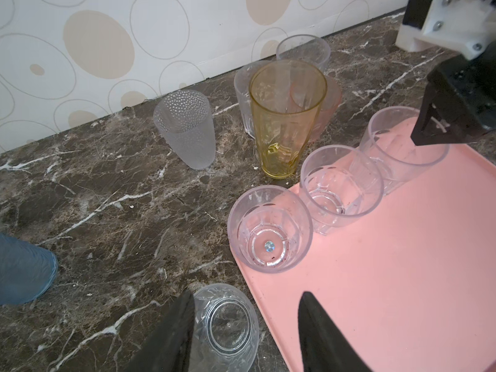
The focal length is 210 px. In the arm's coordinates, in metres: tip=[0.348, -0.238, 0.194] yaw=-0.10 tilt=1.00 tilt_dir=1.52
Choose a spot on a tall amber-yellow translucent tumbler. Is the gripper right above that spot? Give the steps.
Tall amber-yellow translucent tumbler: at (288, 128)
Spot straight below the gripper: (254, 313)
Gap right in the image ≈ 0.043 m
Gap up in the image ≈ 0.158 m
Image right, in the arm's axes = (cos(yaw), sin(yaw)) = (cos(-0.10), sin(-0.10)) = (0.995, -0.100)
Image up, in the arm's axes = (-sin(yaw), cos(yaw)) = (0.100, 0.995)
Move = gap right · image right + gap up · image up = 0.043 · (0.995, -0.100) + 0.158 · (0.100, 0.995) = (0.059, 0.153) m
New position = tip + move = (0.348, -0.238) + (0.059, 0.153) = (0.407, -0.085) m
Distance to move = √(0.059² + 0.153²) = 0.164 m
Lined up (within 0.02 m)? 0.164 ≥ 0.02, so no
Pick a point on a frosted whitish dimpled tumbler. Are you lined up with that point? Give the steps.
Frosted whitish dimpled tumbler: at (182, 117)
Spot straight below the gripper: (254, 313)
Gap right in the image ≈ -0.097 m
Gap up in the image ≈ 0.234 m
Image right, in the arm's axes = (cos(yaw), sin(yaw)) = (cos(-0.10), sin(-0.10)) = (0.995, -0.100)
Image up, in the arm's axes = (-sin(yaw), cos(yaw)) = (0.100, 0.995)
Move = gap right · image right + gap up · image up = -0.097 · (0.995, -0.100) + 0.234 · (0.100, 0.995) = (-0.073, 0.243) m
New position = tip + move = (0.348, -0.238) + (-0.073, 0.243) = (0.275, 0.005) m
Distance to move = √((-0.073)² + 0.243²) = 0.254 m
Lined up (within 0.02 m)? 0.254 ≥ 0.02, so no
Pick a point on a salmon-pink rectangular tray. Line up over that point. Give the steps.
Salmon-pink rectangular tray: at (426, 281)
Spot straight below the gripper: (254, 313)
Gap right in the image ≈ 0.207 m
Gap up in the image ≈ 0.030 m
Image right, in the arm's axes = (cos(yaw), sin(yaw)) = (cos(-0.10), sin(-0.10)) = (0.995, -0.100)
Image up, in the arm's axes = (-sin(yaw), cos(yaw)) = (0.100, 0.995)
Move = gap right · image right + gap up · image up = 0.207 · (0.995, -0.100) + 0.030 · (0.100, 0.995) = (0.209, 0.009) m
New position = tip + move = (0.348, -0.238) + (0.209, 0.009) = (0.557, -0.229) m
Distance to move = √(0.209² + 0.009²) = 0.209 m
Lined up already (within 0.02 m)? 0.209 ≥ 0.02, so no
